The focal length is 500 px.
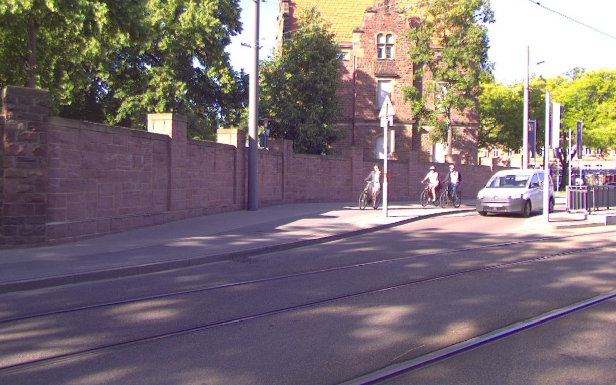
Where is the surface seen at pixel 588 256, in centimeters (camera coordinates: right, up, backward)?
(521, -114, -996)

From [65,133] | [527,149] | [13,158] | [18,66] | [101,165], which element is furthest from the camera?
[527,149]

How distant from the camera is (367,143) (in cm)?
4403

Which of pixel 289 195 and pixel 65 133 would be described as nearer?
pixel 65 133

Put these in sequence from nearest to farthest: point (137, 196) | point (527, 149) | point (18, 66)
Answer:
point (137, 196)
point (18, 66)
point (527, 149)

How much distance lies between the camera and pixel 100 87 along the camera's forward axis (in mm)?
34932

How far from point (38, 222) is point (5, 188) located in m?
0.80

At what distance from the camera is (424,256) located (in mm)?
9494

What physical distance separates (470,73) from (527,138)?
10223mm

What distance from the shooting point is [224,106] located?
3359 cm

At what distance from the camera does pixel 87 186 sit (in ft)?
32.0

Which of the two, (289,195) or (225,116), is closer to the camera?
(289,195)

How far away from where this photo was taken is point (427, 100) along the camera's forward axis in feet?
149

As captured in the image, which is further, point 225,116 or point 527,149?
point 527,149

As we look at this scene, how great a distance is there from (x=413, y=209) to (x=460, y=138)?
2887 centimetres

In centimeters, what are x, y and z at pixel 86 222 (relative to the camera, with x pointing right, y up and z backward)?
(-446, -60, -962)

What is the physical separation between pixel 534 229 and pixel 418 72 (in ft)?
93.4

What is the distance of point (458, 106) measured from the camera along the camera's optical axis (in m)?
40.2

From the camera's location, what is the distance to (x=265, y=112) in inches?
1013

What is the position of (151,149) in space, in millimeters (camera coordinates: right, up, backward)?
(-3870, 1024, -11949)

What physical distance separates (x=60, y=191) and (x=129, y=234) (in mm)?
1652

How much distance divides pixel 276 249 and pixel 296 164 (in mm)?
12366

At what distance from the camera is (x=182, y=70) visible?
32126mm
